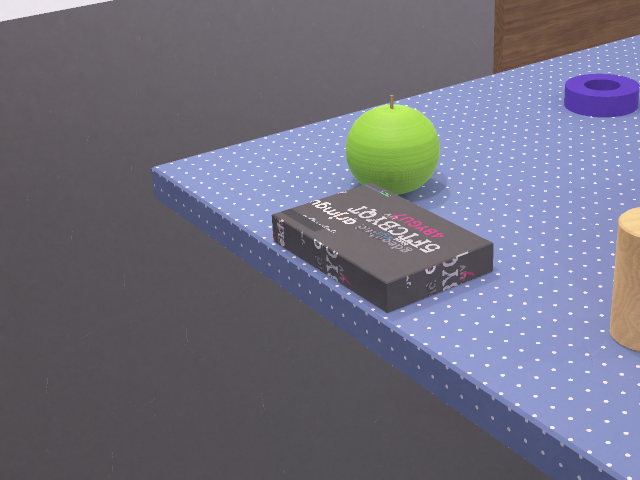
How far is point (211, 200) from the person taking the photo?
86.7 cm

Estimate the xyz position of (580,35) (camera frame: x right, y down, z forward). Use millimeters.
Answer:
(682, -536, 2956)

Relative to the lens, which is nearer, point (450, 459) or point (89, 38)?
point (450, 459)

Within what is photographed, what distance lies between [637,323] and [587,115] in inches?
15.55

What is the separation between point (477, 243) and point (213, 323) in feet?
6.022

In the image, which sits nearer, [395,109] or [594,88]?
[395,109]

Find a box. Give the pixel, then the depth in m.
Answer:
(382, 245), 0.735 m

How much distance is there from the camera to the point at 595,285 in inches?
28.31

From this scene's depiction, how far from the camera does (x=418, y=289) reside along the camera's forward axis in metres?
0.706

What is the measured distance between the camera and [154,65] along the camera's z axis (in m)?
4.314

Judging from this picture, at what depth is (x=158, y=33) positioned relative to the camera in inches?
185.90

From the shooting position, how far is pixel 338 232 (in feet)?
2.478

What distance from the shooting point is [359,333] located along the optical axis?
28.34 inches

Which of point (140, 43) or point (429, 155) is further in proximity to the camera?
point (140, 43)

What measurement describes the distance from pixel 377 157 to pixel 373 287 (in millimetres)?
151

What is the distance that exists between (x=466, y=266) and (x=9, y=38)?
4353mm

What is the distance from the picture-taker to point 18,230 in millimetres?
3017

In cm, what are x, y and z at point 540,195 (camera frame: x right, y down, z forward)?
(16.6, -3.3, 84.8)
